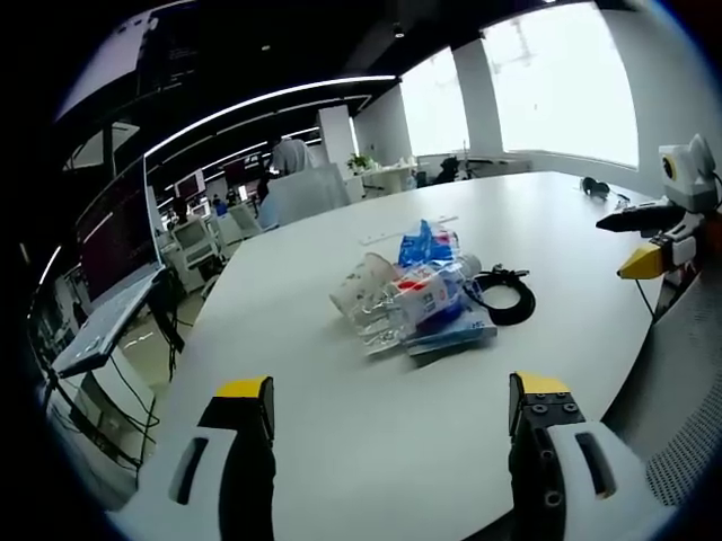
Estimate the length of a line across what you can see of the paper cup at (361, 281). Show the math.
Physical size ≈ 8.8 cm
Edges: (335, 304), (387, 260)
Size in pixels = √((387 − 335)² + (304 − 260)²) = 68 px
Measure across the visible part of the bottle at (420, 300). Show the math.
Physical size ≈ 6.1 cm
Edges: (406, 270), (428, 317)
Size in pixels = √((428 − 406)² + (317 − 270)²) = 52 px
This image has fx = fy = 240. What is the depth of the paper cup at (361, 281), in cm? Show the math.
Distance = focal length × physical size / size in pixels = 240 × 8.8 / 68 = 31.1 cm
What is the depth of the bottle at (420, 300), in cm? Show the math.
Distance = focal length × physical size / size in pixels = 240 × 6.1 / 52 = 28.2 cm
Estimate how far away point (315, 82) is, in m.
3.029
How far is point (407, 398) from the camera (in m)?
0.209
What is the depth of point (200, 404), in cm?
21.5
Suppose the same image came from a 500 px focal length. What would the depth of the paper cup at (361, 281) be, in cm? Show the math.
Distance = focal length × physical size / size in pixels = 500 × 8.8 / 68 = 64.7 cm
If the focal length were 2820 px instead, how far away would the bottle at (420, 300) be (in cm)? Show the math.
Distance = focal length × physical size / size in pixels = 2820 × 6.1 / 52 = 330.8 cm
